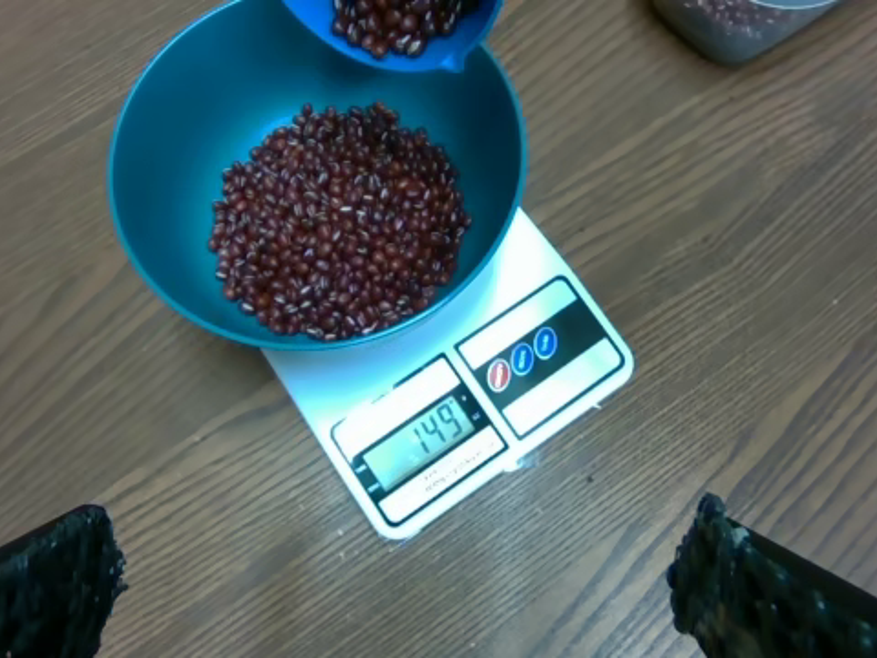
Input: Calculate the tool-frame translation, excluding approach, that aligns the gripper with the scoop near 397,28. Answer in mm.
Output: left: 5 mm; up: 77 mm
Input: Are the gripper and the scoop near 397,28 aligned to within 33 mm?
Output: no
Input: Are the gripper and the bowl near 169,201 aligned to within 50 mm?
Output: no
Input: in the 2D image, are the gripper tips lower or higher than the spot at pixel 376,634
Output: higher
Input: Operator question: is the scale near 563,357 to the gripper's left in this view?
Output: no
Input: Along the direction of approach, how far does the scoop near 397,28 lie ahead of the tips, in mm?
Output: 211 mm
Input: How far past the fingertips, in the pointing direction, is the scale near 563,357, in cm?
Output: 19.0 cm
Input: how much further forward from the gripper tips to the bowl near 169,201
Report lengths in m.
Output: 0.198 m
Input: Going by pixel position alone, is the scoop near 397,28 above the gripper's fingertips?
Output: yes
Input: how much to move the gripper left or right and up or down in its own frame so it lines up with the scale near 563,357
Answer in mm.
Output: right: 77 mm; down: 70 mm
